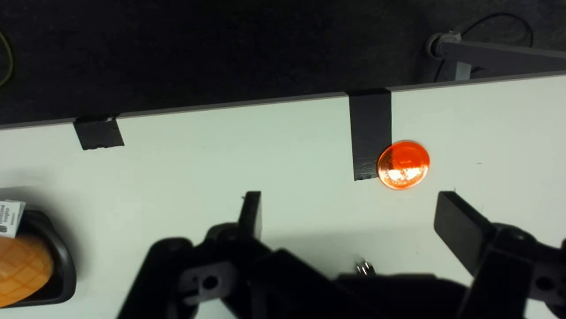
From this vantage point, how far off is the flat white tabletop @ 288,150? 15.8 inches
Quick one: depth of pixel 8,159? 15.3 inches
how far away is pixel 428,51 from the camera in this shot 43.1 inches
What distance separates pixel 17,58 from the camera? 42.9 inches
camera to pixel 300,31 distance pls 42.7 inches
Measure the flat white tabletop @ 288,150 to pixel 17,58, straight line. 46.4 inches
Of the two, pixel 382,227 and pixel 182,272, which one is farther back? pixel 382,227
Find the depth of pixel 292,54. 43.9 inches
